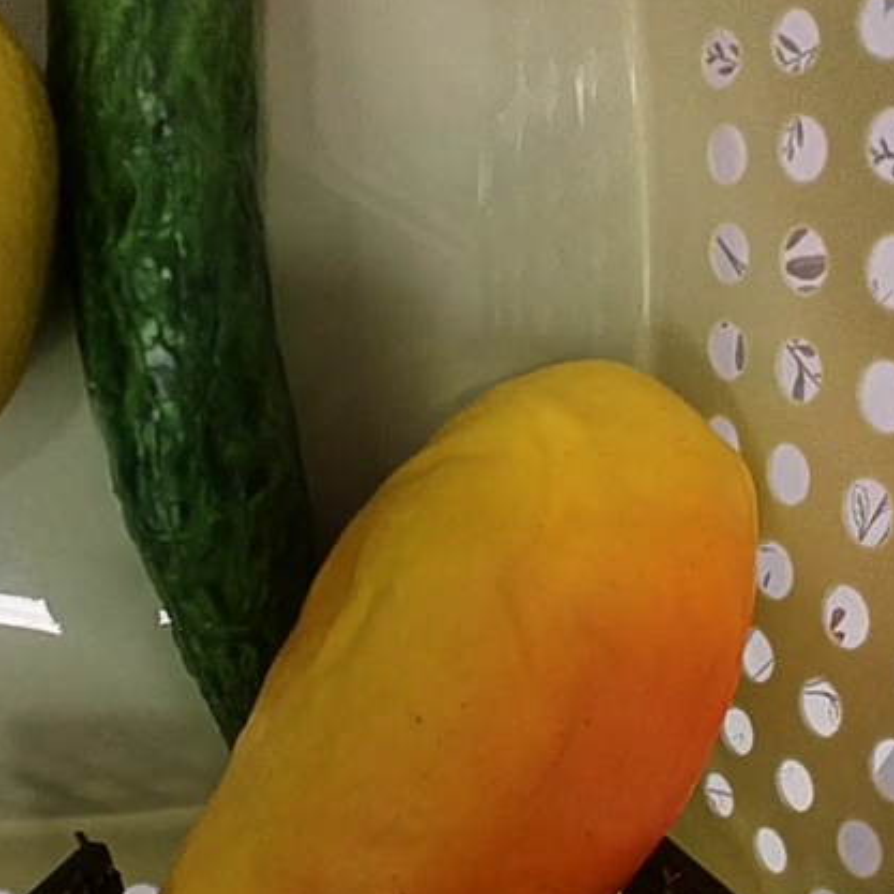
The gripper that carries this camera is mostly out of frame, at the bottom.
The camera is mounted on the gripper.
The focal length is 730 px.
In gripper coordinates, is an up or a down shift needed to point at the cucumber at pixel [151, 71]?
up
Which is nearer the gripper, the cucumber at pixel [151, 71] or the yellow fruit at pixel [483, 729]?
yellow fruit
